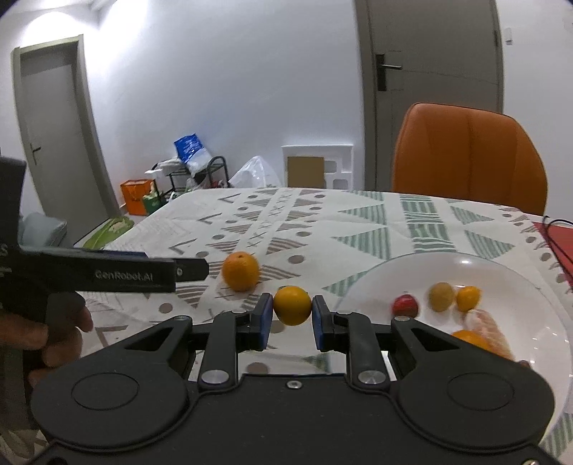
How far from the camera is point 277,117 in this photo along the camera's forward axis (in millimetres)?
1620

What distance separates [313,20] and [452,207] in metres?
1.490

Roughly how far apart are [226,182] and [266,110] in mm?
633

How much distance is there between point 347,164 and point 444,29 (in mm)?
1090

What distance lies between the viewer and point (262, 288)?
10.85 inches

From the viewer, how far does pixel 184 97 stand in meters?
1.702

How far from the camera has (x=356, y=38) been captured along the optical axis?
1.203 metres

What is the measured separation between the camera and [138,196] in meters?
2.144

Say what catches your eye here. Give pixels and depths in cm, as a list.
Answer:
- desk [358, 222]: 37.0 cm
- dull yellow round fruit [441, 296]: 20.9 cm
- small orange citrus [468, 298]: 19.9 cm
- small yellow-orange citrus [292, 305]: 12.7 cm
- small red fruit [405, 305]: 20.4 cm
- white bowl [519, 286]: 17.9 cm

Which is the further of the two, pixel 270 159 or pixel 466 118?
pixel 270 159

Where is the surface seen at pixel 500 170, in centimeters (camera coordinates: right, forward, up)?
(56.0, 55.4, 18.1)

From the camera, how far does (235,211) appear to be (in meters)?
0.448

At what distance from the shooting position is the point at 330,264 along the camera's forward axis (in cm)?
29.4

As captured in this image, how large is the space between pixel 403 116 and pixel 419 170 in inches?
40.30

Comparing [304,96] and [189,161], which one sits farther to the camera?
[189,161]

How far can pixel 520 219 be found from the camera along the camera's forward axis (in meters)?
0.320

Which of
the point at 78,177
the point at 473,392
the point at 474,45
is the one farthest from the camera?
the point at 78,177

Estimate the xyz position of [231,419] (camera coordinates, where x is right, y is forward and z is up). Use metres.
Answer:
(-0.013, 0.043, -0.036)
